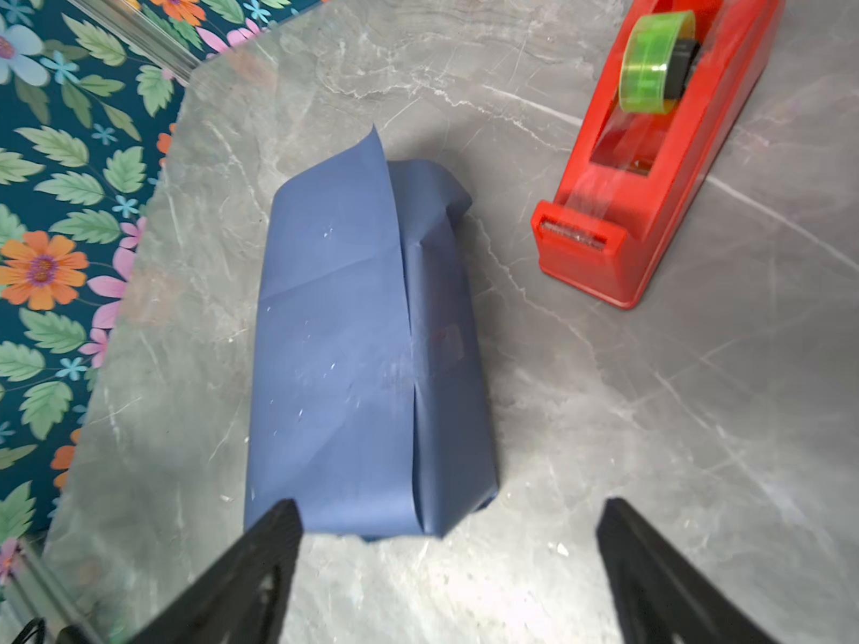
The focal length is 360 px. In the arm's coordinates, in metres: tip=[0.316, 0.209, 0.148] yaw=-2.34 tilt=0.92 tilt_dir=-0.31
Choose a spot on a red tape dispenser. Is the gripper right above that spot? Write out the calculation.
Red tape dispenser: pixel (686, 61)
Where the gripper would land: (562, 474)
Offset right in the picture ≈ 0.087 m
Offset up in the picture ≈ 0.161 m
Picture right, in the arm's axes = (cos(yaw), sin(yaw)) = (cos(-2.34), sin(-2.34)) = (-0.696, -0.718)
Picture up, in the arm's axes = (-sin(yaw), cos(yaw)) = (0.718, -0.696)
Move = offset right × picture right + offset up × picture up = 0.087 × (-0.696, -0.718) + 0.161 × (0.718, -0.696) = (0.055, -0.175) m
New position = tip + move = (0.316, 0.209) + (0.055, -0.175) = (0.371, 0.034) m
Distance to move = √(0.055² + (-0.175)²) = 0.183 m
Lined up (within 0.02 m)? 0.183 ≥ 0.02, so no
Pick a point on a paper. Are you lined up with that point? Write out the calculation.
Paper: pixel (371, 444)
Where the gripper would land: (562, 474)
Offset right in the picture ≈ -0.068 m
Offset up in the picture ≈ 0.016 m
Picture right, in the arm's axes = (cos(yaw), sin(yaw)) = (cos(-2.34), sin(-2.34)) = (-0.696, -0.718)
Picture up, in the arm's axes = (-sin(yaw), cos(yaw)) = (0.718, -0.696)
Move = offset right × picture right + offset up × picture up = -0.068 × (-0.696, -0.718) + 0.016 × (0.718, -0.696) = (0.059, 0.038) m
New position = tip + move = (0.316, 0.209) + (0.059, 0.038) = (0.375, 0.247) m
Distance to move = √(0.059² + 0.038²) = 0.070 m
Lined up (within 0.02 m)? 0.070 ≥ 0.02, so no
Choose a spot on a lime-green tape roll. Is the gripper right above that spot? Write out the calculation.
Lime-green tape roll: pixel (657, 32)
Where the gripper would land: (562, 474)
Offset right in the picture ≈ 0.079 m
Offset up in the picture ≈ 0.175 m
Picture right, in the arm's axes = (cos(yaw), sin(yaw)) = (cos(-2.34), sin(-2.34)) = (-0.696, -0.718)
Picture up, in the arm's axes = (-sin(yaw), cos(yaw)) = (0.718, -0.696)
Move = offset right × picture right + offset up × picture up = 0.079 × (-0.696, -0.718) + 0.175 × (0.718, -0.696) = (0.071, -0.179) m
New position = tip + move = (0.316, 0.209) + (0.071, -0.179) = (0.387, 0.030) m
Distance to move = √(0.071² + (-0.179)²) = 0.193 m
Lined up (within 0.02 m)? 0.193 ≥ 0.02, so no
